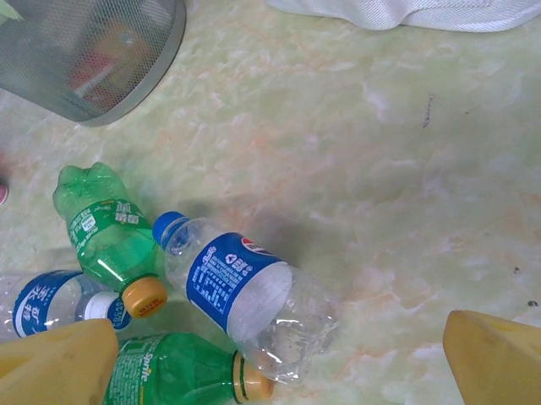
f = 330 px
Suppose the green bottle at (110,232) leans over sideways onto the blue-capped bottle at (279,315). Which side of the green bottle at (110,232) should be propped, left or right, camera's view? right
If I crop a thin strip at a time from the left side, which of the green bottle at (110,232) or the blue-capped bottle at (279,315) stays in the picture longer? the blue-capped bottle
